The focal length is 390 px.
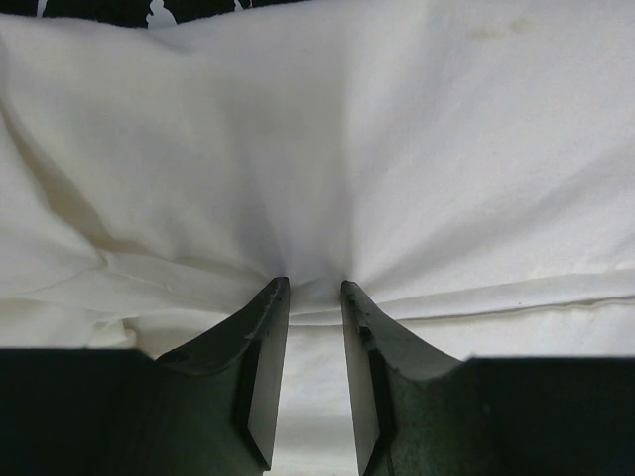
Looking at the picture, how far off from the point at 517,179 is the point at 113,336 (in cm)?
16.3

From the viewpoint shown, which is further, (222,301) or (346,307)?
(222,301)

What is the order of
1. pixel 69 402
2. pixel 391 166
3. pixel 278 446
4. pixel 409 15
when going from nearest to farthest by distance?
pixel 69 402, pixel 409 15, pixel 391 166, pixel 278 446

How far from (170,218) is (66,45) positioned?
57mm

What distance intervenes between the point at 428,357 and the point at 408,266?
7.2cm

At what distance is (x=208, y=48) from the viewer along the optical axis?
111mm

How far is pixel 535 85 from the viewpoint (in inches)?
4.80

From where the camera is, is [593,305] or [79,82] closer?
[79,82]

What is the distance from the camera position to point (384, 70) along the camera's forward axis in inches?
4.56

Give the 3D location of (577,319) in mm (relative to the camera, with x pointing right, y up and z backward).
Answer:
(111, -34, -165)

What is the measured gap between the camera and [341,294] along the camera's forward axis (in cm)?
14.6

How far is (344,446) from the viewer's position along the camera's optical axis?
189 mm

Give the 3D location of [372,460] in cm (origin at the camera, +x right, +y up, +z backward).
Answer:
(1.1, -4.3, -7.5)

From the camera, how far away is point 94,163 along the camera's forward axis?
12.2cm

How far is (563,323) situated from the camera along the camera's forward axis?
0.165 meters

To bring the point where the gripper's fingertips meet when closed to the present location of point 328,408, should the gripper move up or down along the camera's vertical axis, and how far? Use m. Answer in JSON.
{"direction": "down", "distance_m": 0.057}

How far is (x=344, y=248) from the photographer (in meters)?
0.142

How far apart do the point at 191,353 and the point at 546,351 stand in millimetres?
159

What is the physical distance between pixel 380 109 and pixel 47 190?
10.9cm

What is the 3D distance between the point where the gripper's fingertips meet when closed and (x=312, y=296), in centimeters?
0.2

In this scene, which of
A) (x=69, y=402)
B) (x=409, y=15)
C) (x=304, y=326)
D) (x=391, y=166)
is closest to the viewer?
(x=69, y=402)

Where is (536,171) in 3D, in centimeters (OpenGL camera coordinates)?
(7.6, 2.5, -13.4)

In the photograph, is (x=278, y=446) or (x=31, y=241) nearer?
(x=31, y=241)

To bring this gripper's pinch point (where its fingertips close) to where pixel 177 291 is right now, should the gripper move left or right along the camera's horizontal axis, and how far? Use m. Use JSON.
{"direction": "left", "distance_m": 0.051}

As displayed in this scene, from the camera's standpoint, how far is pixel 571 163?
0.133 m

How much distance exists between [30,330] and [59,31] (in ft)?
0.351

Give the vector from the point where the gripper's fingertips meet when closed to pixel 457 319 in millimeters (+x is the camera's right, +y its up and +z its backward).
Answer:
(60, -14, -13)
